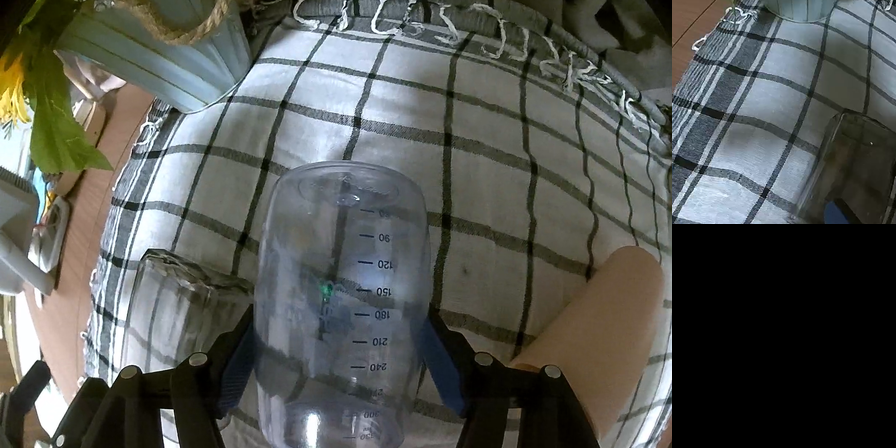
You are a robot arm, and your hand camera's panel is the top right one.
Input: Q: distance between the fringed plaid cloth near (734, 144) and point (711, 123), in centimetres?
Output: 3.1 centimetres.
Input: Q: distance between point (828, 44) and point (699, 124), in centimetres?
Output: 17.3 centimetres.
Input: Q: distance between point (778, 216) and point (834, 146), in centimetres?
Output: 7.5 centimetres.
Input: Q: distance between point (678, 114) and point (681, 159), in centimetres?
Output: 4.6 centimetres.
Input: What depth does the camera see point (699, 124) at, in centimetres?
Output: 20.0 centimetres.
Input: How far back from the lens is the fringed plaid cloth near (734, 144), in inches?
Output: 7.7 inches.
